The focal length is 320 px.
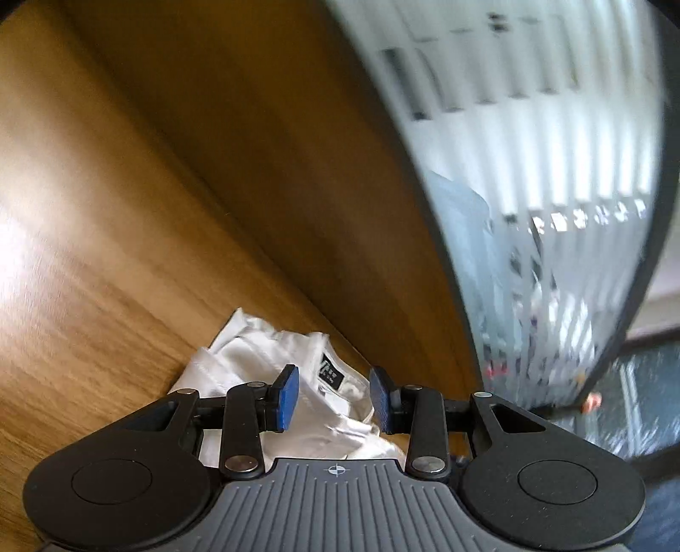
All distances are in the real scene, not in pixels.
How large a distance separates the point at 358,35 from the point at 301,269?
0.20 m

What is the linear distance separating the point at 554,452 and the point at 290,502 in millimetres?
60

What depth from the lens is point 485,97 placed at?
15.1 cm

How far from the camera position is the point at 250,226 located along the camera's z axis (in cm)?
23.4

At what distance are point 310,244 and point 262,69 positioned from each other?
142 millimetres

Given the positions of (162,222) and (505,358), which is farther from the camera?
(505,358)

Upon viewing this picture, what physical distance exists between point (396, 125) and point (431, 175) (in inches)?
1.89

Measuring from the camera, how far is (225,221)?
0.21m

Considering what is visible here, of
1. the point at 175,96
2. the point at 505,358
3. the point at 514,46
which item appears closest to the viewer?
the point at 514,46

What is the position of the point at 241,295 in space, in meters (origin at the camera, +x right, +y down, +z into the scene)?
(-0.066, 0.004, 0.210)

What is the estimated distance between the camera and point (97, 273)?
0.12 m

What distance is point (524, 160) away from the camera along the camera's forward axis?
17.7 cm

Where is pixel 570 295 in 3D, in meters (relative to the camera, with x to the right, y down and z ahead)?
(0.245, 0.006, 0.270)

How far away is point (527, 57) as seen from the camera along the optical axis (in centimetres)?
12.2

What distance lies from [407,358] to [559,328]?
0.20m

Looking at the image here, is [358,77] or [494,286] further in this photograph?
[494,286]

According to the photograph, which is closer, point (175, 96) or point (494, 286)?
point (175, 96)

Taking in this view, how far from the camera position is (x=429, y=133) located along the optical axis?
0.18 metres

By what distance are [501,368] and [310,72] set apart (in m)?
0.43

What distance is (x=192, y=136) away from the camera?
0.594ft

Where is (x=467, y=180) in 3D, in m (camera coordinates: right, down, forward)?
(0.090, -0.077, 0.200)

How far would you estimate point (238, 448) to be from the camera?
0.07 m

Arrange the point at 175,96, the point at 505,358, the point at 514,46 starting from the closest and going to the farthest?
the point at 514,46, the point at 175,96, the point at 505,358
